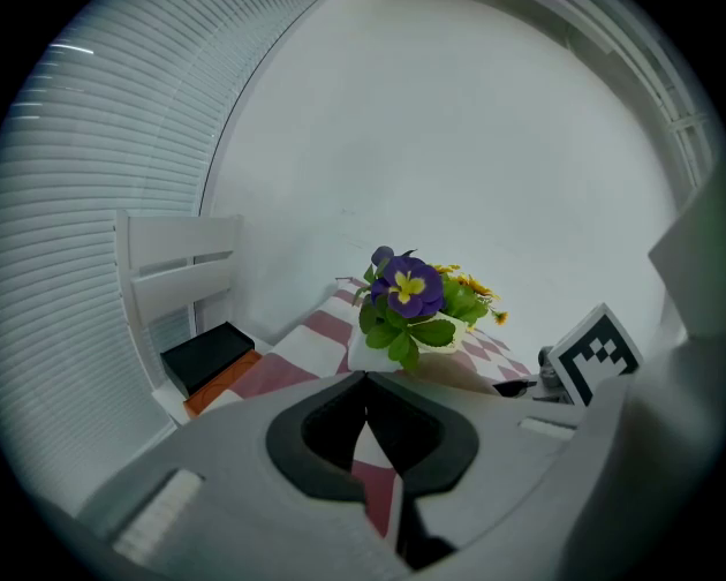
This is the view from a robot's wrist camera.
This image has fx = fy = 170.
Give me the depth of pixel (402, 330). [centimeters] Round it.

~14 centimeters

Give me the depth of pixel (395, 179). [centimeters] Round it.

~50 centimeters

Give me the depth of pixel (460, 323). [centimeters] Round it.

~30 centimeters

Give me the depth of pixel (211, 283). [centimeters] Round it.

~42 centimeters

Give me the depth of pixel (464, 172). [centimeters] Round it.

~45 centimeters

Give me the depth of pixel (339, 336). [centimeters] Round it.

~26 centimeters

